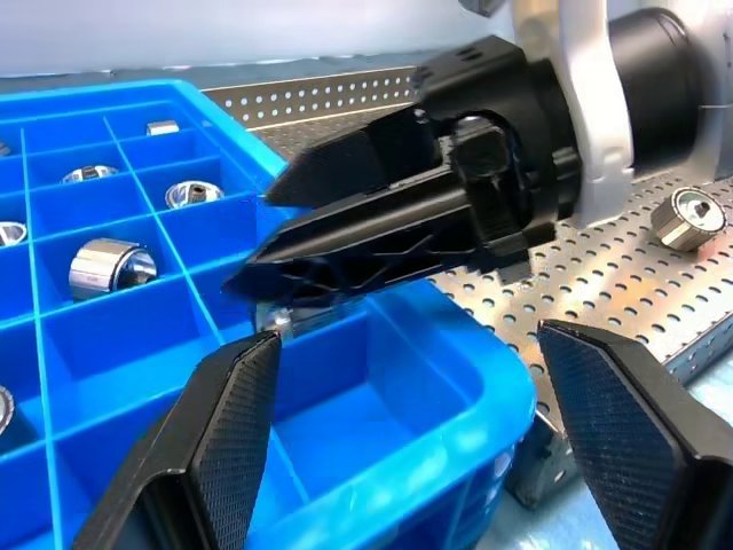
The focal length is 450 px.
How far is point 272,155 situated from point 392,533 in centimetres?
17.8

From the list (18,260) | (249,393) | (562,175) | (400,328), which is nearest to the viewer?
(249,393)

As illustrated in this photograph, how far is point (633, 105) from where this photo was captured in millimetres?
114

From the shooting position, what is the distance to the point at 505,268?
0.418 ft

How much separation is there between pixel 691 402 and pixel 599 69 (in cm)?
8.2

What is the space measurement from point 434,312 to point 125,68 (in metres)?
0.596

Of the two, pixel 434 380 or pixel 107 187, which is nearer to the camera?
pixel 434 380

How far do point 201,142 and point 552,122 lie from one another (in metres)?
0.225

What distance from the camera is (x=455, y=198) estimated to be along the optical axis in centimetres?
11.6

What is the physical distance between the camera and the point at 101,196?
233 millimetres

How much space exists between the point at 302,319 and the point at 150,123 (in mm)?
228

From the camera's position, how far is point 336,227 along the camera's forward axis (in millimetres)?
120

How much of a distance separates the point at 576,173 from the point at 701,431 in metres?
0.074

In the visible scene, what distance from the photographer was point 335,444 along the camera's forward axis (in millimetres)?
174

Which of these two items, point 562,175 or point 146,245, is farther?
point 146,245

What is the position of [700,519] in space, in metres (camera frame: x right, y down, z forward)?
(0.044, 0.033, 0.061)

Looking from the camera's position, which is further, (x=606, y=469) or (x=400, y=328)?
(x=400, y=328)

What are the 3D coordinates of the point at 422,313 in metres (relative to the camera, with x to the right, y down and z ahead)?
(0.016, 0.011, 0.138)

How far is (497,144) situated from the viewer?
0.113 metres

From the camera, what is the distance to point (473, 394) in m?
0.125

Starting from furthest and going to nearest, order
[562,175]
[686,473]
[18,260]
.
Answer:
1. [18,260]
2. [562,175]
3. [686,473]

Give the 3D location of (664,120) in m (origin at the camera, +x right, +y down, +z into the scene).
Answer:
(0.076, -0.041, 0.116)

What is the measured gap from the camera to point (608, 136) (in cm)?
11.2
